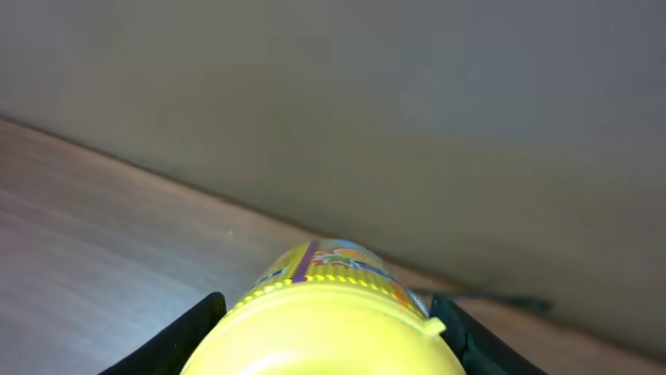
**Question:** How far is the yellow lidded plastic container at [328, 280] to the spot at pixel [330, 222]?
**Answer:** approx. 28.3 cm

**Question:** How far is the spot at pixel [408, 34] to the plain grey wall at [363, 104]?
**Answer:** approx. 5.8 cm

**Question:** How far is the spot at pixel [384, 220] to the spot at pixel [219, 136]?
**Answer:** approx. 17.9 cm

**Question:** How far is the spot at pixel [296, 279] to the spot at pixel [203, 43]?
**Answer:** approx. 23.6 cm

**Question:** Is the plain grey wall at [363, 104] nearer the camera than the yellow lidded plastic container at [328, 280] is?
**Answer:** no

